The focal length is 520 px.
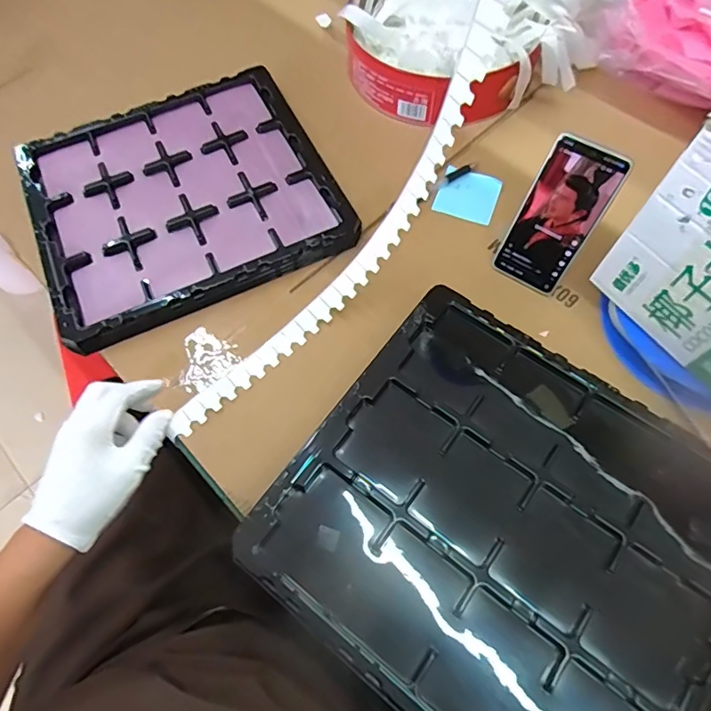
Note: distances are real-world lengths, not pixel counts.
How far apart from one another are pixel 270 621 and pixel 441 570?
0.582 ft

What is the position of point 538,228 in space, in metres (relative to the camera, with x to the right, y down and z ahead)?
(0.204, -0.143, 0.591)

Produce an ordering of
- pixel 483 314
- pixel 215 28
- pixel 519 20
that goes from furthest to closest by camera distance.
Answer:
pixel 215 28
pixel 519 20
pixel 483 314

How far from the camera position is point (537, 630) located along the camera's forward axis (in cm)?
43.5

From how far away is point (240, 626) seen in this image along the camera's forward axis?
482 mm

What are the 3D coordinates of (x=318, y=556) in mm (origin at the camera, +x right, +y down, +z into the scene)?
(-34, 176, 462)

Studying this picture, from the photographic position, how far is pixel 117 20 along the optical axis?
1020 mm

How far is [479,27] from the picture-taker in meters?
0.406

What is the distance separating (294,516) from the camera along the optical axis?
47.6cm

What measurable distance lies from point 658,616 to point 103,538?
0.517 metres

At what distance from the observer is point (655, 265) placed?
0.506m

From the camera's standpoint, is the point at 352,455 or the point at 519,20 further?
the point at 519,20

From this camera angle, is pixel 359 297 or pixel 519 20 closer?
pixel 359 297

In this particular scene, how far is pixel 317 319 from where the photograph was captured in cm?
60.6

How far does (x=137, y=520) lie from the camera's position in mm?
560

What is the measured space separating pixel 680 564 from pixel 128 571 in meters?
0.508

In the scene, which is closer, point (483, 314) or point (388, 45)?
point (483, 314)

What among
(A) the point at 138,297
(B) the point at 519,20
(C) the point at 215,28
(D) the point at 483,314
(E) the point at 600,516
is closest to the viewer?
(E) the point at 600,516

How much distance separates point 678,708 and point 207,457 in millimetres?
448

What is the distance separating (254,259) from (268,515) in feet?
0.984

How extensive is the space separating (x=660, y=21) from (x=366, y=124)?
1.452ft

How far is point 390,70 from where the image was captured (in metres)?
0.693

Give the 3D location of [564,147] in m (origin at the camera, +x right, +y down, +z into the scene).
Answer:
(0.214, -0.214, 0.540)
